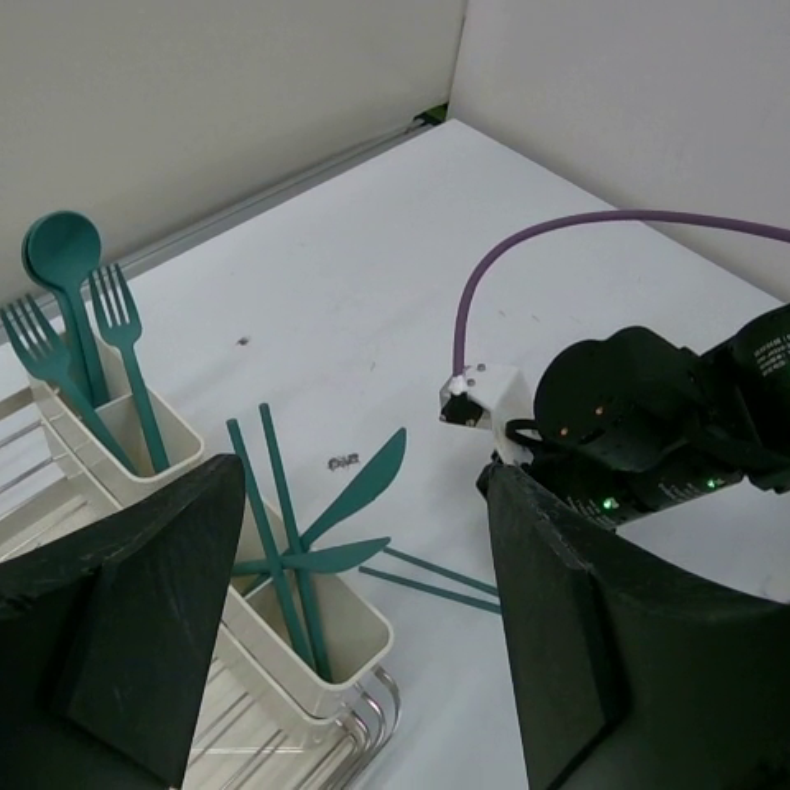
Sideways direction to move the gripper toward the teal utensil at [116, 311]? Left.
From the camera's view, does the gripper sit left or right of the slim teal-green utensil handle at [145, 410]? Right.
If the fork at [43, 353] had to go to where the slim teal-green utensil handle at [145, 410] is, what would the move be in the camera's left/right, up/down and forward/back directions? Right: 4.0 centimetres, down: 3.1 centimetres, forward: 3.7 centimetres.
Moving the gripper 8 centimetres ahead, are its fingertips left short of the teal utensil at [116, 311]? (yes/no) Yes.
